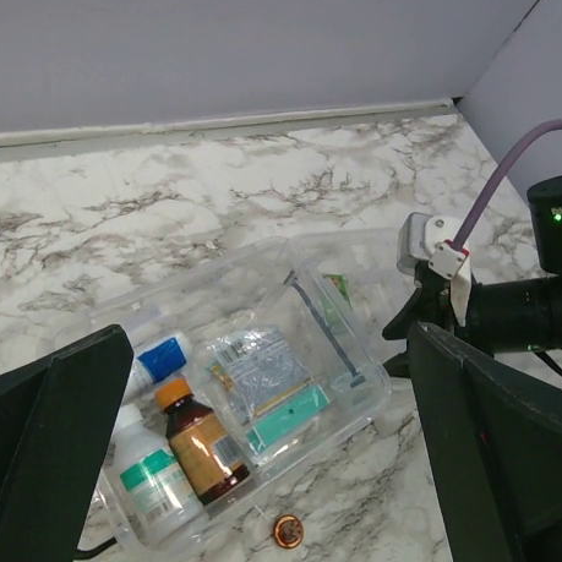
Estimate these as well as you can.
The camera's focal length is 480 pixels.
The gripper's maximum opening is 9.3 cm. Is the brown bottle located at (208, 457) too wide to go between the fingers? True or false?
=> False
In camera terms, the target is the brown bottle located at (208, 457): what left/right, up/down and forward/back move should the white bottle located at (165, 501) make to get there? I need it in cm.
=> right by 2.7, up by 2.3, forward by 2.5
